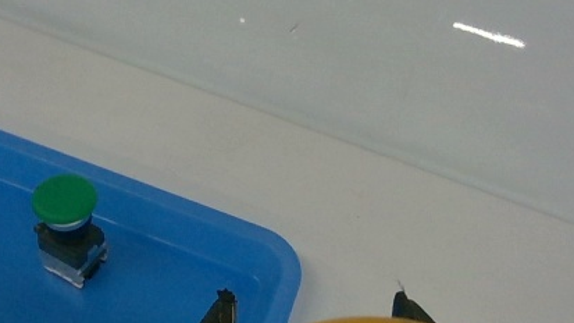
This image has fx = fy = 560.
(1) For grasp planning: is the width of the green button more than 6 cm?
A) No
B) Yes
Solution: A
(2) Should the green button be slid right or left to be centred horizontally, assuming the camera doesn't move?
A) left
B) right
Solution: B
